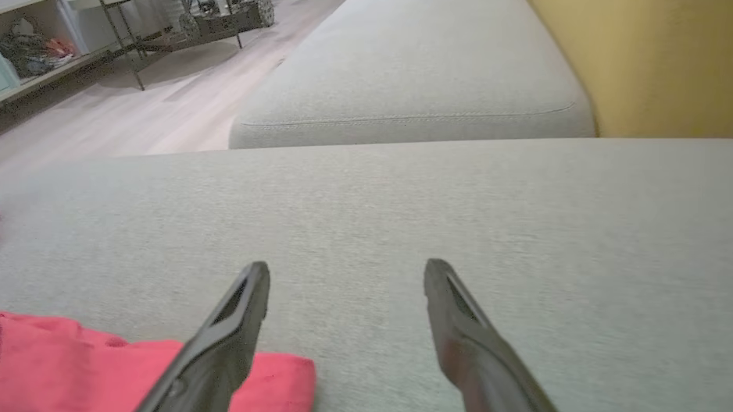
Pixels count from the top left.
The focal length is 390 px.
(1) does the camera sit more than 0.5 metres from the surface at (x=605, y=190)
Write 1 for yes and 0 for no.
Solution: 0
